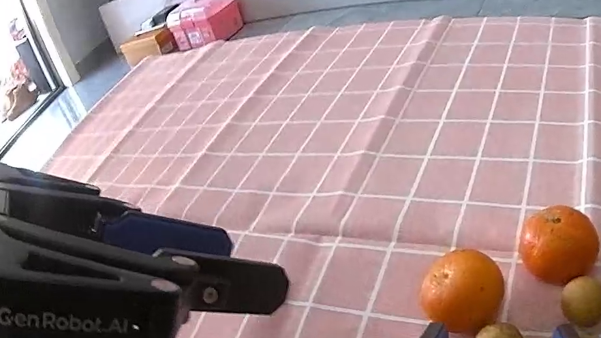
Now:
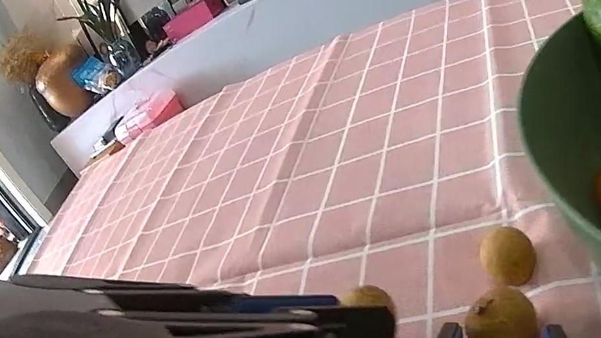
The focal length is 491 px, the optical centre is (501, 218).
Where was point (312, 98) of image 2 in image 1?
[409, 76]
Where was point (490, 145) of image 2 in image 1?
[578, 190]
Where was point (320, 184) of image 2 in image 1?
[410, 171]
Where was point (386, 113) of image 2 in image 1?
[483, 120]
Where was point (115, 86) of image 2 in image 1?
out of view
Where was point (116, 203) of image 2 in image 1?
[177, 108]
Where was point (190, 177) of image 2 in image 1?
[267, 112]
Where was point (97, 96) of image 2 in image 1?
out of view
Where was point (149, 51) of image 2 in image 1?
out of view
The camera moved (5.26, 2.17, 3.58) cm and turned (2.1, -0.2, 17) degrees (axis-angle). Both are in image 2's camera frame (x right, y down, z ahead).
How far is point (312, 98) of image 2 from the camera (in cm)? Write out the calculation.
In image 1: (409, 76)
Lens distortion: too large to triangulate
Depth: about 41.5 cm
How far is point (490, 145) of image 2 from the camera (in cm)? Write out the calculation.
In image 1: (578, 190)
Lens distortion: small
With the camera's turn undone = (578, 190) rotated by (-2.1, 0.2, -17) degrees = (571, 186)
Parallax in x = 571 - 490 = 81 px
Pixels from centre = 571 - 501 = 70 px
Depth = (focal length * move right - pixels from centre * move ahead) / parallax = (491 * 5.26 - 70 * 3.58) / 81 = (2582.66 - 250.6) / 81 = 2332.06 / 81 = 28.8 cm
